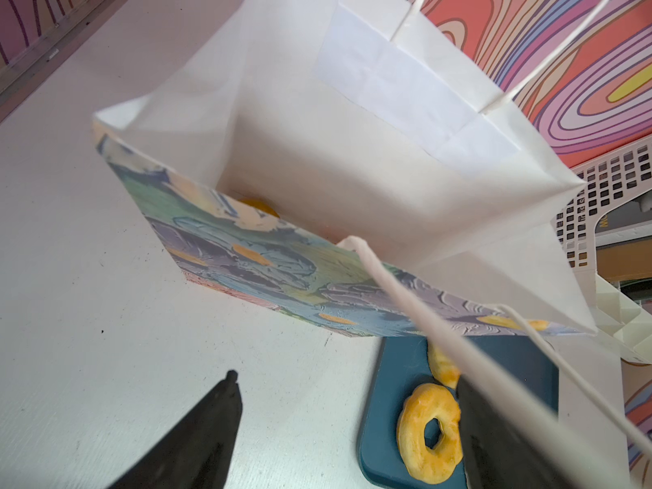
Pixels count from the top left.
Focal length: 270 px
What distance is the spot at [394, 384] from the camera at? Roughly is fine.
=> 0.36 metres.
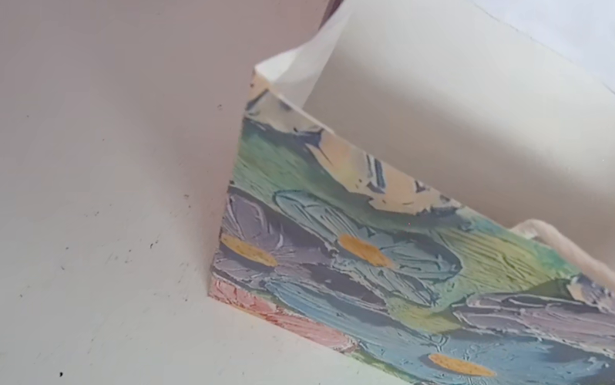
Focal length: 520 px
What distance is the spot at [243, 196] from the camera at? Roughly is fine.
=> 0.18 metres.
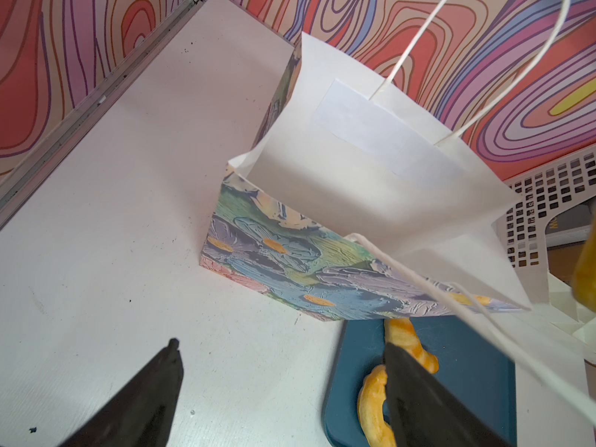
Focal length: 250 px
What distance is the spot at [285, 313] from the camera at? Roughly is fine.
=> 0.37 metres.
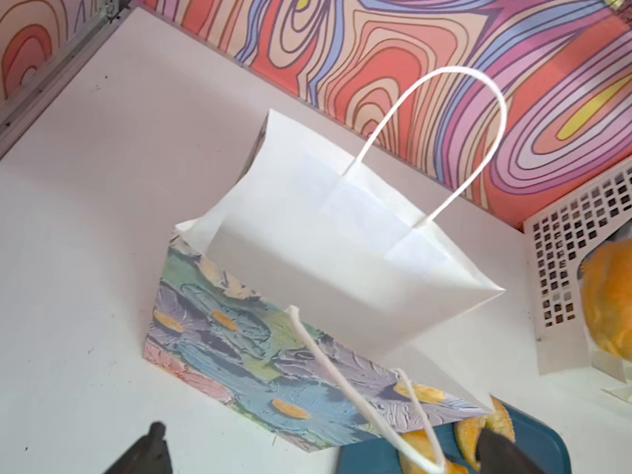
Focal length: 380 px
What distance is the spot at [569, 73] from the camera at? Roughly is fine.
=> 0.58 metres.
